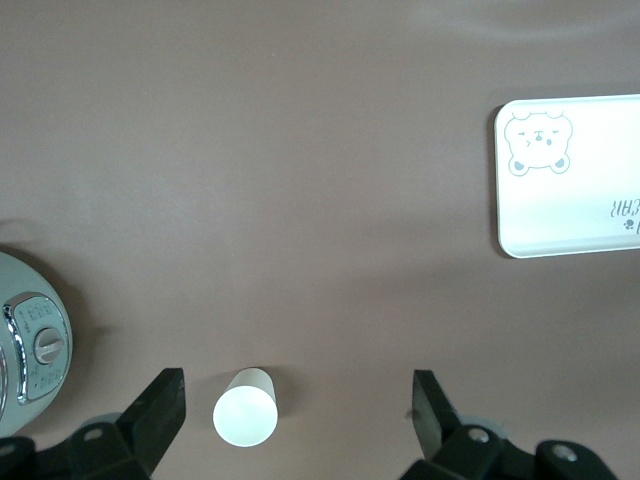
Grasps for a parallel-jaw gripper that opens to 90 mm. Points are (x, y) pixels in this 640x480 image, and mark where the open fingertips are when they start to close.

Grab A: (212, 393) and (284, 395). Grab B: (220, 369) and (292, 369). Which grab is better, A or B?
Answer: A

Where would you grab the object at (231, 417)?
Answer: [[212, 397], [283, 411]]

